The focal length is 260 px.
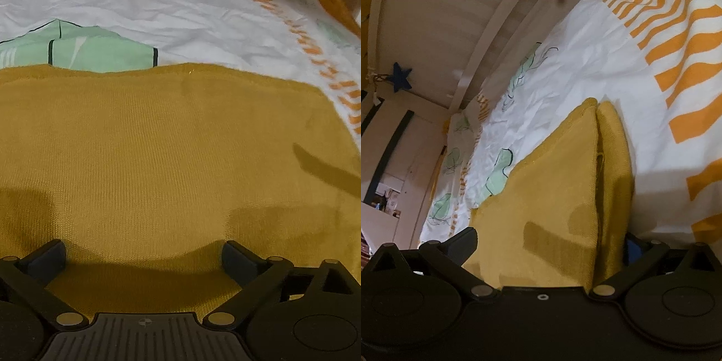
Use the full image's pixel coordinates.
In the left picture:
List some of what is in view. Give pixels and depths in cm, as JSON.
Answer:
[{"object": "white patterned bedsheet", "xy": [182, 34], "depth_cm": 28.1}, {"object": "mustard-yellow knitted garment", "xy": [133, 175], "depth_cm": 15.9}]

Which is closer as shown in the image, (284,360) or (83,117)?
(284,360)

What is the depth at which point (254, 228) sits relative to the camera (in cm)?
15.7

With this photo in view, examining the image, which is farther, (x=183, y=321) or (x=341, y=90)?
(x=341, y=90)

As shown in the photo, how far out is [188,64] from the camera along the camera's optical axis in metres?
0.230

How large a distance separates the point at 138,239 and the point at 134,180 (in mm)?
38

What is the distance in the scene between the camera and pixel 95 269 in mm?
124

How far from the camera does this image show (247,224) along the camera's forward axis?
0.158 metres

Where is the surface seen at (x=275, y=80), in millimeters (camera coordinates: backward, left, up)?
(-258, -109, 110)

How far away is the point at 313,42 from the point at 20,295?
1.906 feet

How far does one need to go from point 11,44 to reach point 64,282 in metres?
0.287

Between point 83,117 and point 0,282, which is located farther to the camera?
point 83,117

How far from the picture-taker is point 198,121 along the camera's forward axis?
0.638 ft

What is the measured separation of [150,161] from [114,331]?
0.123 metres

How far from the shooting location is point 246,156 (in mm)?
187

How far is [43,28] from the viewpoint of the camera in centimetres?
25.8

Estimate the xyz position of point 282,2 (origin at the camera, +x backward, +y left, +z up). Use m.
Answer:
(-0.540, -0.299, 0.481)

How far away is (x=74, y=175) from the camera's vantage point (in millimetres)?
150
